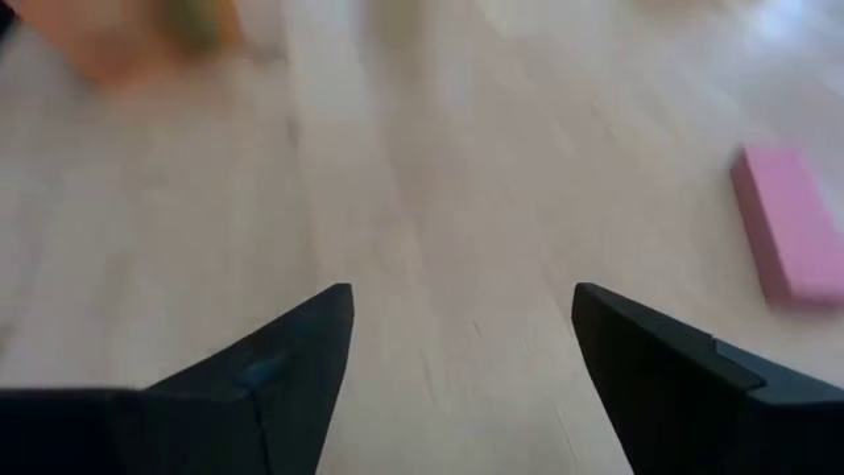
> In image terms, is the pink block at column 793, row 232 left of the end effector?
No
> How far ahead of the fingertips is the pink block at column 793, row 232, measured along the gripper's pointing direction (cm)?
6 centimeters
